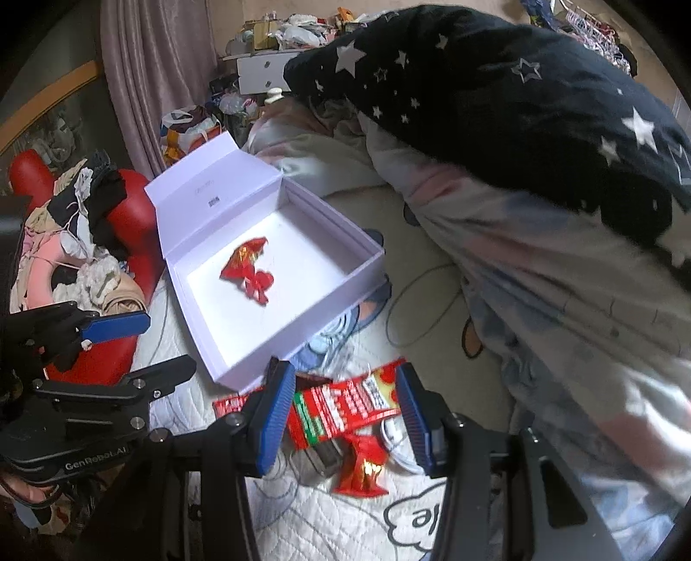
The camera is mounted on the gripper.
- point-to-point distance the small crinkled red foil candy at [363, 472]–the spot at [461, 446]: 0.187 metres.
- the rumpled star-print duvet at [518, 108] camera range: 0.128 metres.
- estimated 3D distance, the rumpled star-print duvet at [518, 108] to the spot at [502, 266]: 0.151 metres.
